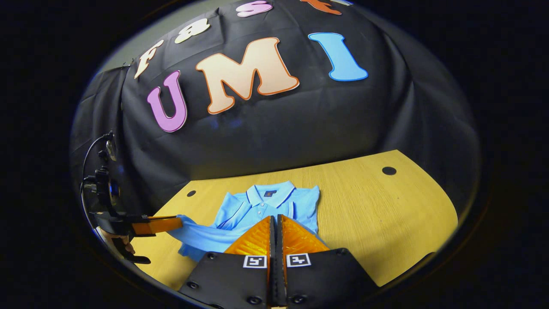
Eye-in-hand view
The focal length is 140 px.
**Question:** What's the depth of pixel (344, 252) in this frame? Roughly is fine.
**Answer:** 57 millimetres.

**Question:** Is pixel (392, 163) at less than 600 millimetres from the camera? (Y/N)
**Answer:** Y.

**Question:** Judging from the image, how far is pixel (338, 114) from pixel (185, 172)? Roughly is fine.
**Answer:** 755 millimetres.

